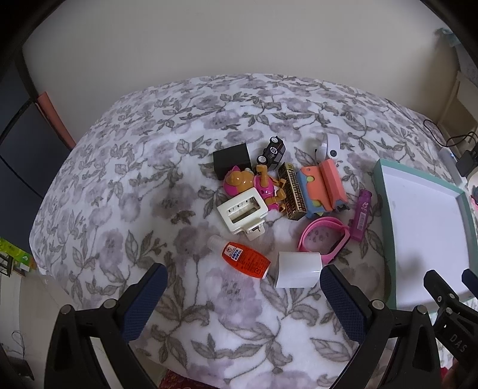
Asked to hand over the left-hand one of the two as seen in the picture, which would you give, the orange bottle at 241,257 or the purple lighter at 359,223?
the orange bottle
Suppose this picture is shown in an ordinary, unmirrored preview. Does the orange bottle at 241,257 appear on the left or right side of the purple lighter at 359,223?
left
